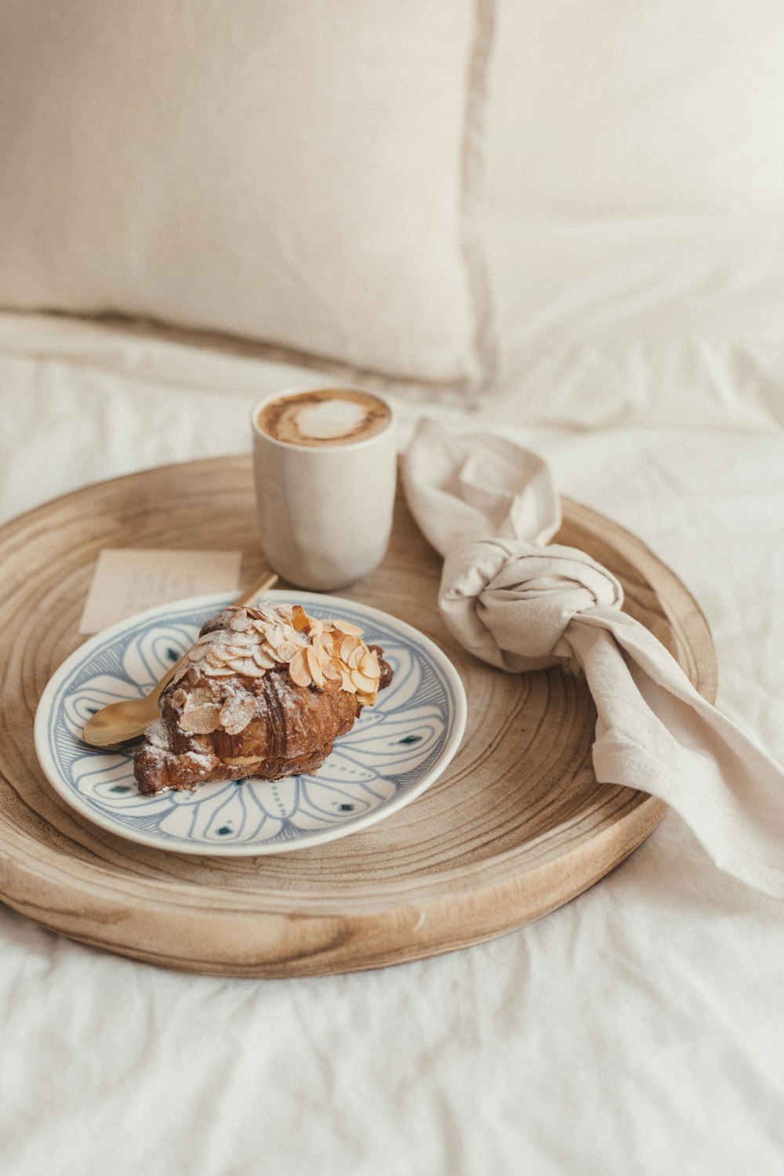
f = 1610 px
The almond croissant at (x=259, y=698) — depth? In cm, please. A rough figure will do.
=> 73 cm
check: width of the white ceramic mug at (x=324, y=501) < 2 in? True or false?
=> false
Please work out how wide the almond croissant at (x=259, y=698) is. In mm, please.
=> 81 mm
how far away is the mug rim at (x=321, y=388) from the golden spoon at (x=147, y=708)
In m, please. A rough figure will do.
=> 0.24 m
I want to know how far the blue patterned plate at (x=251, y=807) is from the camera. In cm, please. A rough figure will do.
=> 74 cm
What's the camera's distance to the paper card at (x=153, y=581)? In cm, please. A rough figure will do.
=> 93 cm
